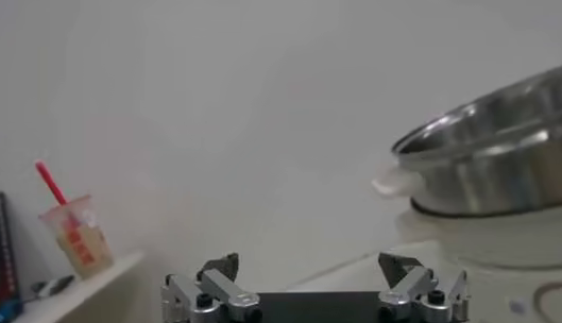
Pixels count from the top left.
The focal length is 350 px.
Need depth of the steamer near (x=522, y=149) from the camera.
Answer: approx. 11.0 inches
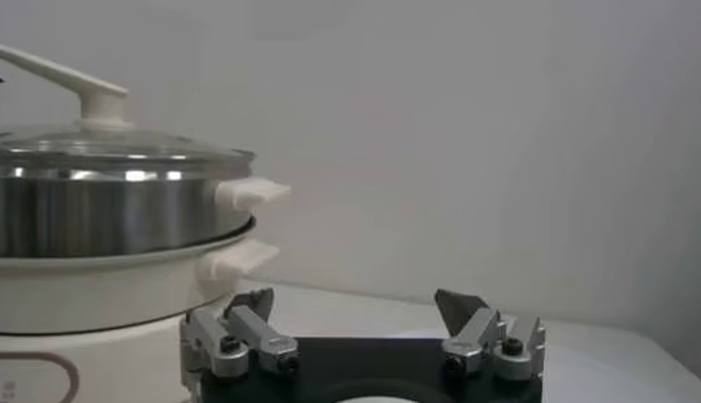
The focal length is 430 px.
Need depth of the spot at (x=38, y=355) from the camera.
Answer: approx. 11.8 inches
